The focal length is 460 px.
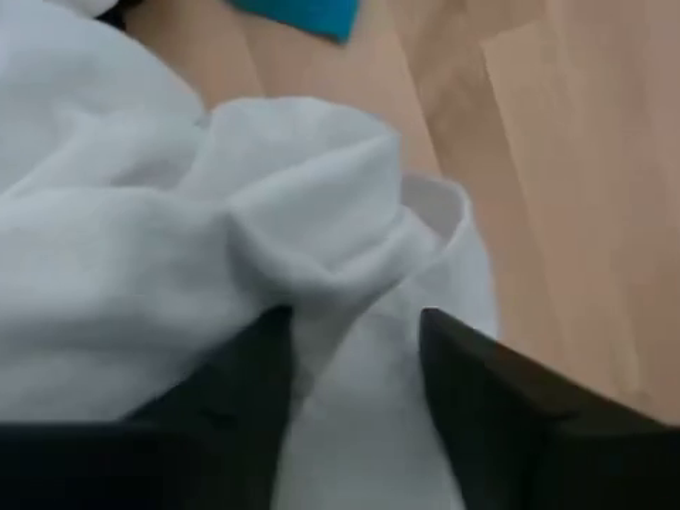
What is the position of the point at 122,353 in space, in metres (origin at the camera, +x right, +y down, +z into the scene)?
(-0.043, 0.019, 0.088)

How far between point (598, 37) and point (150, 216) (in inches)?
13.25

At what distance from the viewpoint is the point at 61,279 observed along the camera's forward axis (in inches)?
3.22

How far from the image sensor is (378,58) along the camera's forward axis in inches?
11.91

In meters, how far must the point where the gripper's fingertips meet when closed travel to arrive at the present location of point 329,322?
0.010

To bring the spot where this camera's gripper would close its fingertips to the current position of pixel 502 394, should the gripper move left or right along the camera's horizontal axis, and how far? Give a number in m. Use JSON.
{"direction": "right", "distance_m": 0.020}

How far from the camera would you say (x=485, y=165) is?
316 millimetres

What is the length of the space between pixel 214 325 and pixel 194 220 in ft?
0.074

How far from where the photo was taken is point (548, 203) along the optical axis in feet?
1.060

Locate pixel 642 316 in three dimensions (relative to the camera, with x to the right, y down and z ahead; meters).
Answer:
(0.215, 0.044, 0.338)

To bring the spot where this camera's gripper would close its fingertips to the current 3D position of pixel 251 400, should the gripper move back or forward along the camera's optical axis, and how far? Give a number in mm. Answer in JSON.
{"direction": "back", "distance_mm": 46}

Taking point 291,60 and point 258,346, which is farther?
point 291,60

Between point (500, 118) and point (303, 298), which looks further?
point (500, 118)

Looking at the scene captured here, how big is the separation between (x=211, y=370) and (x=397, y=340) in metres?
0.050

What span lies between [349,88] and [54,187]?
9.52 inches

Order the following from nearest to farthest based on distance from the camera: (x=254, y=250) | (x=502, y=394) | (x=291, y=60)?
(x=502, y=394) < (x=254, y=250) < (x=291, y=60)

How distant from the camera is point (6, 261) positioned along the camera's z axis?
8.1cm

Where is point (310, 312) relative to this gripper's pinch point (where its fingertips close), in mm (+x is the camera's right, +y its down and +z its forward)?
(-11, -5, -8)

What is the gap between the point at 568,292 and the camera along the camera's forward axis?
0.331 m

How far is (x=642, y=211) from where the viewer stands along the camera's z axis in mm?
329

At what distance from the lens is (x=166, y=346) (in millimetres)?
91

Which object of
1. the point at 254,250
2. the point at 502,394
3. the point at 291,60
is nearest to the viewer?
the point at 502,394

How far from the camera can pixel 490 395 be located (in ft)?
0.239

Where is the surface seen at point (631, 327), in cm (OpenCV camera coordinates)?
(20.7, 5.2, 33.8)

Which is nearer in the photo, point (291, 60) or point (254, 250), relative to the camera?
point (254, 250)

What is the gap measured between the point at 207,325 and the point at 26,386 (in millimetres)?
35

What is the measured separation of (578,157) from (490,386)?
298 millimetres
